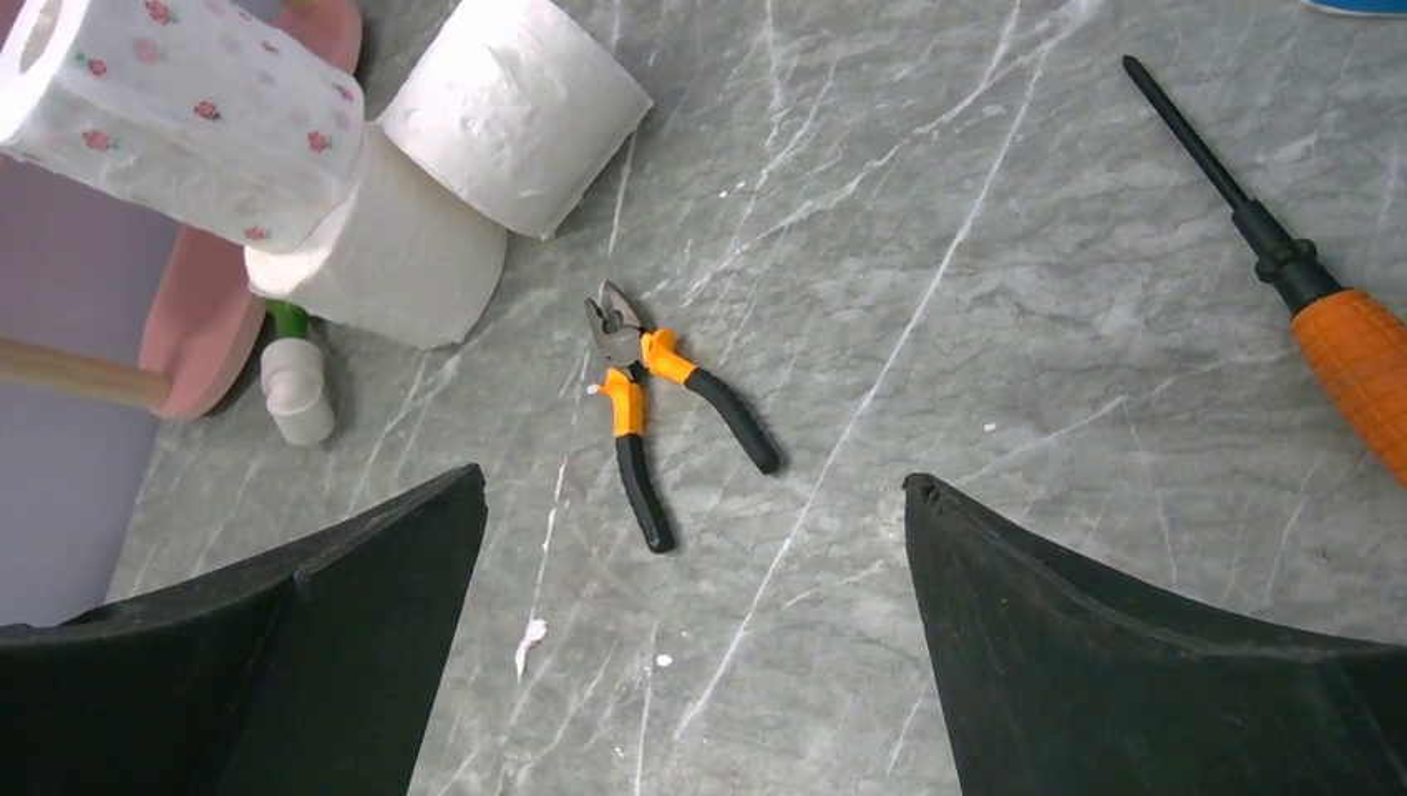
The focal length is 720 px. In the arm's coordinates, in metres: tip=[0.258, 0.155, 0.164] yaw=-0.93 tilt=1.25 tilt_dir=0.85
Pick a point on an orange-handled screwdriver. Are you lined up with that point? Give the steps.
Orange-handled screwdriver: at (1351, 335)
Spot straight below the gripper: (921, 551)
Offset right in the image: about 0.137 m
Offset up in the image: about 0.051 m
Image right, in the arm's axes = (cos(yaw), sin(yaw)) = (cos(-0.93), sin(-0.93)) = (0.598, -0.802)
Image up, in the arm's axes = (-sin(yaw), cos(yaw)) = (0.802, 0.598)
Move = offset right * image right + offset up * image up = 0.137 * (0.598, -0.802) + 0.051 * (0.802, 0.598) = (0.123, -0.079) m
Target = tip + move = (0.258, 0.155) + (0.123, -0.079) = (0.381, 0.076) m
Distance to move = sqrt(0.123^2 + (-0.079)^2) = 0.146 m
Lined up (within 0.02 m)? 0.146 >= 0.02, so no
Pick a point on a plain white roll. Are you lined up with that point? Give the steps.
Plain white roll: at (515, 111)
Spot straight below the gripper: (921, 551)
Offset right in the image: about -0.154 m
Offset up in the image: about 0.211 m
Image right, in the arm's axes = (cos(yaw), sin(yaw)) = (cos(-0.93), sin(-0.93)) = (0.598, -0.802)
Image up, in the arm's axes = (-sin(yaw), cos(yaw)) = (0.802, 0.598)
Move = offset right * image right + offset up * image up = -0.154 * (0.598, -0.802) + 0.211 * (0.802, 0.598) = (0.077, 0.250) m
Target = tip + move = (0.258, 0.155) + (0.077, 0.250) = (0.335, 0.405) m
Distance to move = sqrt(0.077^2 + 0.250^2) = 0.262 m
Lined up (within 0.02 m)? 0.262 >= 0.02, so no
